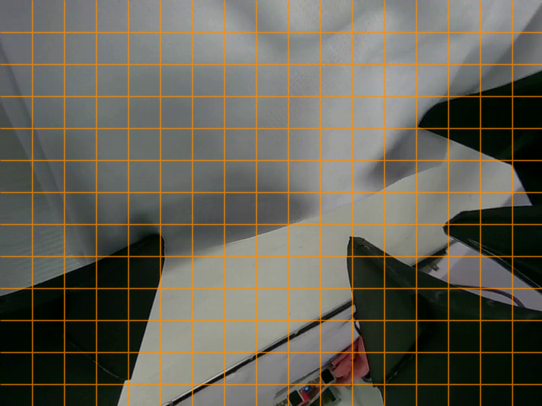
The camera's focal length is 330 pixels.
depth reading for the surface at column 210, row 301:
0.23m.
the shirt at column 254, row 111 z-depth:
0.13m.
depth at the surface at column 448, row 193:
0.36m.
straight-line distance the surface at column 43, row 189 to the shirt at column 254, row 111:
0.08m.
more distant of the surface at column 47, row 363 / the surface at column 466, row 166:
The surface at column 466, row 166.
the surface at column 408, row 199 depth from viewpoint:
0.30m.
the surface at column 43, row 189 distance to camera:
0.11m.
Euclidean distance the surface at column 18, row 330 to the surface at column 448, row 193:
0.39m.
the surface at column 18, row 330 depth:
0.06m.
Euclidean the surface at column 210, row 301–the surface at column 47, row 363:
0.16m.
